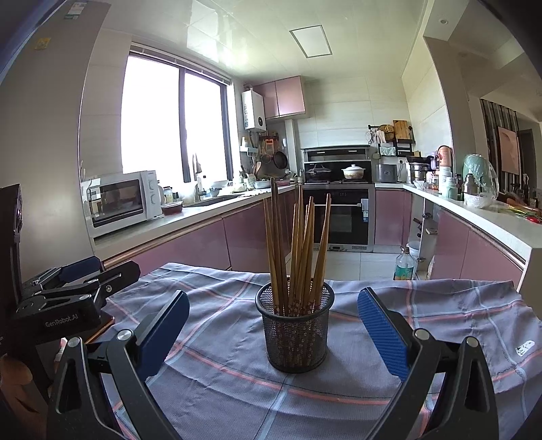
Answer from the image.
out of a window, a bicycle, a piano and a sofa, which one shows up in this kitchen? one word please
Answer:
window
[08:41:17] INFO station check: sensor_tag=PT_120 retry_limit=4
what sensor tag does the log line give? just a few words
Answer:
PT_120
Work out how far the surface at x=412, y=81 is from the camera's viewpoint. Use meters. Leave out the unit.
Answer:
1.47
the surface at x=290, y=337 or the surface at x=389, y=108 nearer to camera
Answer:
surface at x=290, y=337
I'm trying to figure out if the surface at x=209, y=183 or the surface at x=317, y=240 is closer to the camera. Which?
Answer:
surface at x=209, y=183
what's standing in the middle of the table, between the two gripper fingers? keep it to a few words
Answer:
black mesh cup holding brown sticks
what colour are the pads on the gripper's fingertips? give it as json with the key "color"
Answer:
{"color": "blue"}
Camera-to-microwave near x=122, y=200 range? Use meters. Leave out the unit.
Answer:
0.75
